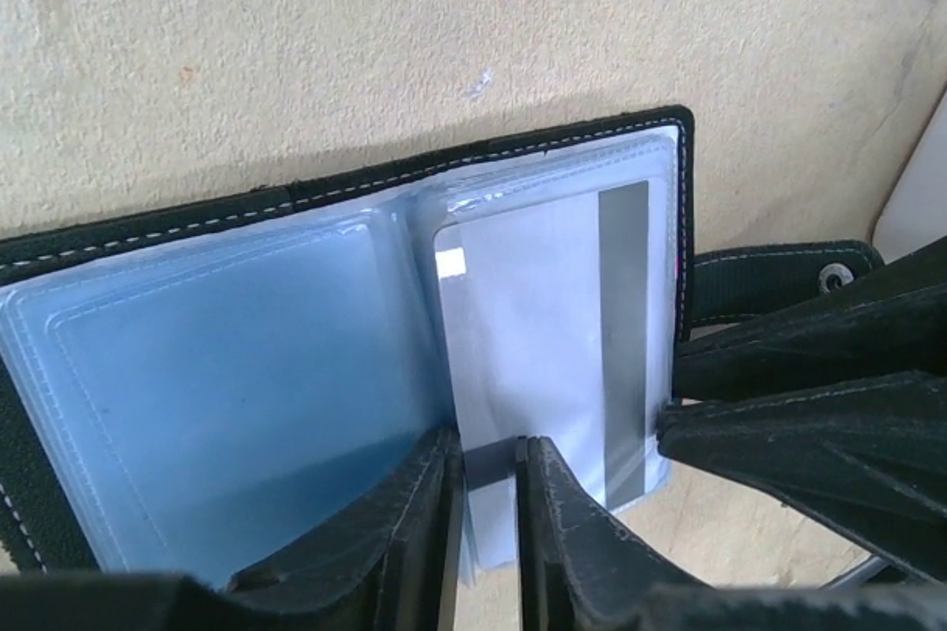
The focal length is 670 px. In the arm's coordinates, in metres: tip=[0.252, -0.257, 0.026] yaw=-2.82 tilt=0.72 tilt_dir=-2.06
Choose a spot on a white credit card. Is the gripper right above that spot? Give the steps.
White credit card: at (541, 314)
Going straight down, the gripper lands at: (491, 444)
Offset right in the image ≈ 0.012 m
Offset up in the image ≈ 0.029 m
Image right, in the arm's axes = (cos(yaw), sin(yaw)) = (cos(-2.82), sin(-2.82)) = (-0.949, -0.316)
Image up, in the arm's axes = (-sin(yaw), cos(yaw)) = (0.316, -0.949)
Move = offset right × image right + offset up × image up = 0.012 × (-0.949, -0.316) + 0.029 × (0.316, -0.949) = (-0.002, -0.031) m
Target = tip + move = (0.252, -0.257) + (-0.002, -0.031) = (0.250, -0.288) m
Distance to move = √((-0.002)² + (-0.031)²) = 0.031 m
Lined up (within 0.02 m)? 0.031 ≥ 0.02, so no
